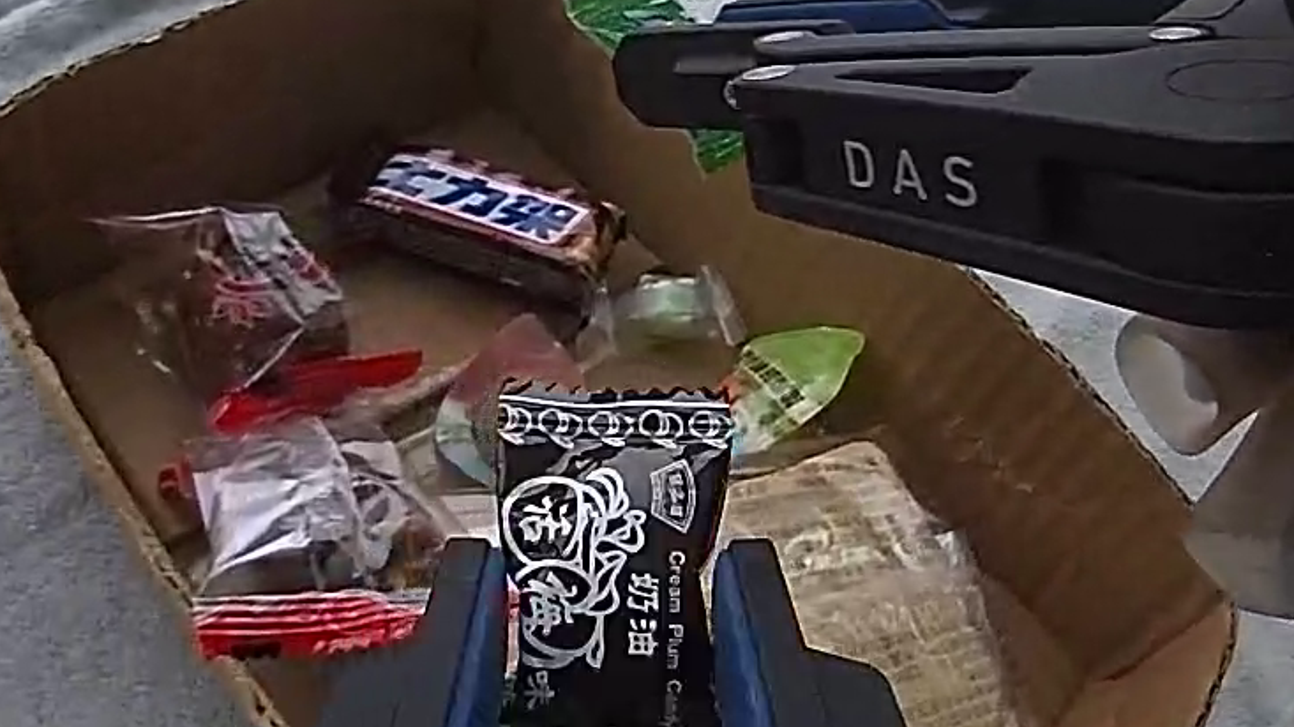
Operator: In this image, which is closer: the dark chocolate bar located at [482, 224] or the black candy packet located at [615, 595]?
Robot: The black candy packet
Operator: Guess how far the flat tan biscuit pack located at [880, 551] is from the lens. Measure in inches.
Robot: 8.5 inches
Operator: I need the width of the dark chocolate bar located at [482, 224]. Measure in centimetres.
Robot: 2.8 centimetres
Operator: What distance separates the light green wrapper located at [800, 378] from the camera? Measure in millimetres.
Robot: 255 millimetres
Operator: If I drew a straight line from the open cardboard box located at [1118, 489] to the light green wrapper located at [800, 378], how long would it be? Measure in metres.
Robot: 0.081 metres
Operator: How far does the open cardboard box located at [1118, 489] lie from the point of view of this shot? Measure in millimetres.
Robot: 228 millimetres
